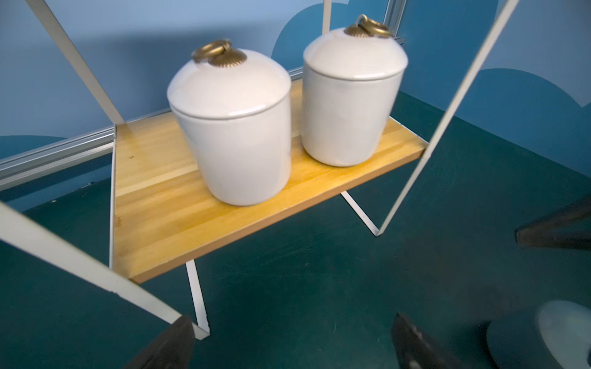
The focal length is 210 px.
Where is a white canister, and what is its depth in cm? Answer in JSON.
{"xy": [228, 90], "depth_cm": 10.8}
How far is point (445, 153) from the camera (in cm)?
42.5
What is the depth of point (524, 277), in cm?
28.1
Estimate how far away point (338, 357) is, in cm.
23.2
